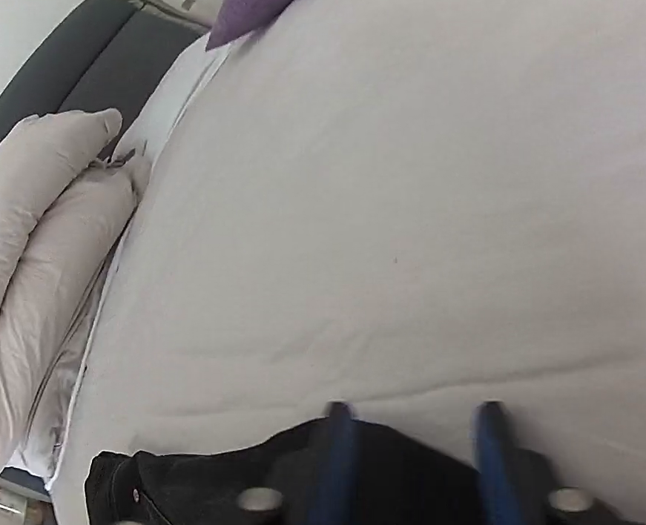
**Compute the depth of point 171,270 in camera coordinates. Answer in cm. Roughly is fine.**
~51 cm.

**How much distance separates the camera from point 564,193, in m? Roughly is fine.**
~0.15 m.

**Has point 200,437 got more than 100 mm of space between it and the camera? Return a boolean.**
True

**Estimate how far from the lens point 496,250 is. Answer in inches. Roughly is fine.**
~6 in.

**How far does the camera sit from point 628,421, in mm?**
~97 mm.

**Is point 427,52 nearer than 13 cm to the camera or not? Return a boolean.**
False

